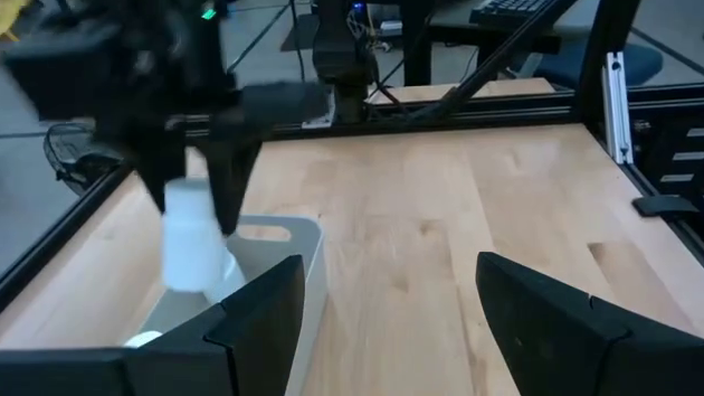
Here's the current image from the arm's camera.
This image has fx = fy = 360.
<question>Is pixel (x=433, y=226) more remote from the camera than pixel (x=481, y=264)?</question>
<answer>yes</answer>
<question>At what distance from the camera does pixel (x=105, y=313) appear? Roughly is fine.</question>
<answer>39 centimetres</answer>
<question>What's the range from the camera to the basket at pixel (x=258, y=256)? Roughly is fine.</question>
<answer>38 centimetres</answer>
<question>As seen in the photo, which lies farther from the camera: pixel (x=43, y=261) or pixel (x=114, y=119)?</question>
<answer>pixel (x=43, y=261)</answer>
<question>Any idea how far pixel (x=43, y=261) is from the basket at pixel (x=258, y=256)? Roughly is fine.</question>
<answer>29 centimetres</answer>
